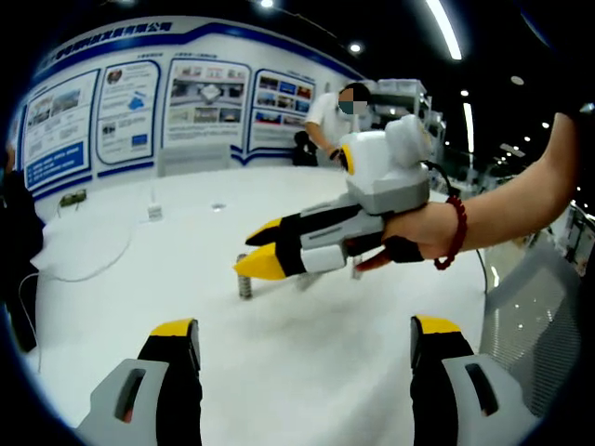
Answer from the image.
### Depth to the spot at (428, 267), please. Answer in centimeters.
Roughly 32.0 centimeters from the viewpoint.

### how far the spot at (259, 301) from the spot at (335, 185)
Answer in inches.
About 29.4 inches apart.

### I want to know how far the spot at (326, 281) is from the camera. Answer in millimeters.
Somewhere near 269 millimeters.

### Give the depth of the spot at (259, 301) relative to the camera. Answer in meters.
I'd say 0.221 meters.

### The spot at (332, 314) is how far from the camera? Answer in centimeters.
About 21.3 centimeters.

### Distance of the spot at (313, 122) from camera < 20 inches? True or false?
false

